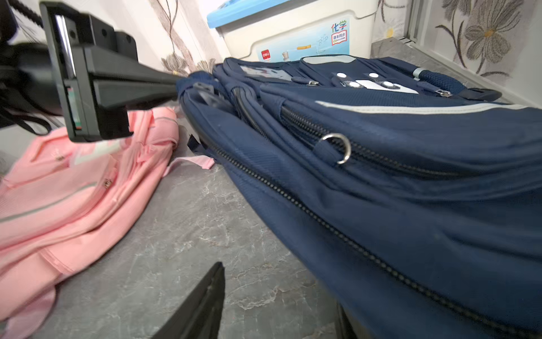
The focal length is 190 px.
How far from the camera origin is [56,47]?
14.4cm

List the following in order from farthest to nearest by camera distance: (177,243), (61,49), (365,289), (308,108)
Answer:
1. (177,243)
2. (61,49)
3. (308,108)
4. (365,289)

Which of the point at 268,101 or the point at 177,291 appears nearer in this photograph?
the point at 268,101

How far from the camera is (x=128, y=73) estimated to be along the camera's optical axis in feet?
0.529

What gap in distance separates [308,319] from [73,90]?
0.266 m

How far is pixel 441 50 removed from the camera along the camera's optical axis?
1.484ft

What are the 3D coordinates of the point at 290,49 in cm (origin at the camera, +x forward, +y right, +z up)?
(38.3, 3.7, 21.9)

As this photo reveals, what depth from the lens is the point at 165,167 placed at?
385 mm

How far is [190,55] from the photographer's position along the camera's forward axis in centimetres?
59.0

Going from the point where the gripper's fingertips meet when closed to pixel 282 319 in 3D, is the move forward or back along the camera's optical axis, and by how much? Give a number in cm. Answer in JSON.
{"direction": "forward", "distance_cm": 8.0}

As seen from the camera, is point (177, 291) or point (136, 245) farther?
point (136, 245)

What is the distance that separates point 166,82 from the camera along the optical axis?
176 mm

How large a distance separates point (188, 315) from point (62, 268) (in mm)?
324

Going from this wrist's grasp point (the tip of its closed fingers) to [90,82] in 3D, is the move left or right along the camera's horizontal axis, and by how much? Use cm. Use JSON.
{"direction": "left", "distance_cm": 14.8}

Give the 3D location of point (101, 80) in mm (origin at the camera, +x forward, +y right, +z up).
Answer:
(158, -142, 66)

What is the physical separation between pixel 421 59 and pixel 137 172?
0.639 metres

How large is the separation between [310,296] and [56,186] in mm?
412

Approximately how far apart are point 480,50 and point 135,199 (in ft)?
2.244

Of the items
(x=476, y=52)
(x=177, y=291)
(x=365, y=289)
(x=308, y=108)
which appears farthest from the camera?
(x=476, y=52)

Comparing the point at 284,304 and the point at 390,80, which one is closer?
the point at 284,304

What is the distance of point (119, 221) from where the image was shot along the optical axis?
29.2cm

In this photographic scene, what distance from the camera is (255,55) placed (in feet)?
1.280

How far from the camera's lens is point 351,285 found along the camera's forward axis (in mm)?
76

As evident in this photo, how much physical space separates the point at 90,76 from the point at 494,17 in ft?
1.967

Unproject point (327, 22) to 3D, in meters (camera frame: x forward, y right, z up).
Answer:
(0.354, 0.103, 0.250)

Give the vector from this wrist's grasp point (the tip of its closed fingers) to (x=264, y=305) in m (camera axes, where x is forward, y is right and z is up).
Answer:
(0.092, -0.008, -0.077)

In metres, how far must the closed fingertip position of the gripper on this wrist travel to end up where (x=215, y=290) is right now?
0.028
